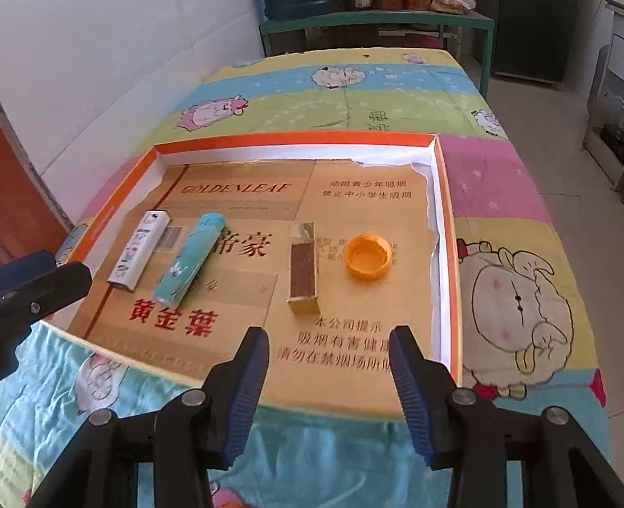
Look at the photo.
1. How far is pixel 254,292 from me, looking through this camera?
Approximately 21.6 centimeters
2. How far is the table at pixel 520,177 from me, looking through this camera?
Approximately 25.8 centimeters
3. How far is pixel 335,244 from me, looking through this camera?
Approximately 23.0 centimeters
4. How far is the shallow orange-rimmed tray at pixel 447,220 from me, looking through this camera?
Approximately 20.0 centimeters
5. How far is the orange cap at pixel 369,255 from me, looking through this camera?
Approximately 21.5 centimeters
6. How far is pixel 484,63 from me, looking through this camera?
Approximately 91.5 centimeters
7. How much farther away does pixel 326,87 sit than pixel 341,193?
Approximately 16.6 centimeters
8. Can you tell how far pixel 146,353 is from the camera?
Approximately 19.7 centimeters
